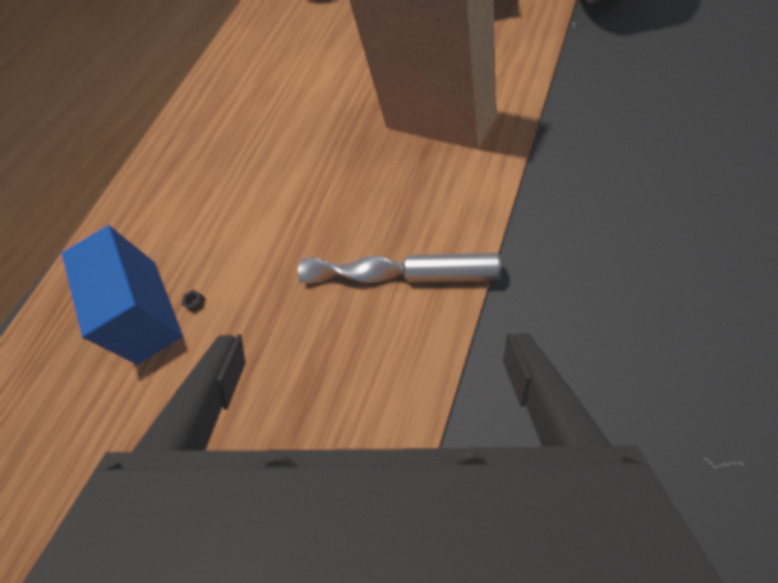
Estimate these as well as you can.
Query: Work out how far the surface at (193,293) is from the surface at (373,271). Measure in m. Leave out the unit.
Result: 0.094
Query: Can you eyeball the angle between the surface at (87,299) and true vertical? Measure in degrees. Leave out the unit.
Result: 90
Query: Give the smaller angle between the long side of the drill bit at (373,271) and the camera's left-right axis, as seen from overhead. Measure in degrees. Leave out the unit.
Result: 6
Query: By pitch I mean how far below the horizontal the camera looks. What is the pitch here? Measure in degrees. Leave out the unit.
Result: 60
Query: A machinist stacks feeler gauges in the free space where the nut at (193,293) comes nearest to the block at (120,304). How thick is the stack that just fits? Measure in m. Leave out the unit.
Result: 0.006
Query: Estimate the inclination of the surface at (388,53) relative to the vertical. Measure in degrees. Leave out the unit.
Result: 0
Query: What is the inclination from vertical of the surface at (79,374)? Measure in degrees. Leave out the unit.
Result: 90
